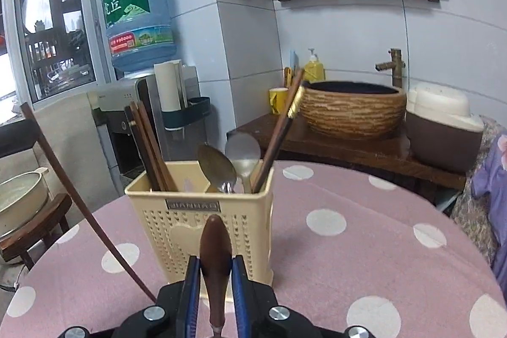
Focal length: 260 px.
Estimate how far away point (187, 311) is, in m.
0.082
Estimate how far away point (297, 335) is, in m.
0.067
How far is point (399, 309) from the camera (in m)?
0.228
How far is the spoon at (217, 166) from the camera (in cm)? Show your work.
Actual size ≈ 3.0 cm
Edge pixels: (205, 176), (228, 159)
Apparent size = √((228 - 205)² + (176 - 159)²) = 29 px
Distance from the camera = focal length × actual size / apparent size = 260 × 3.0 / 29 = 26.9 cm
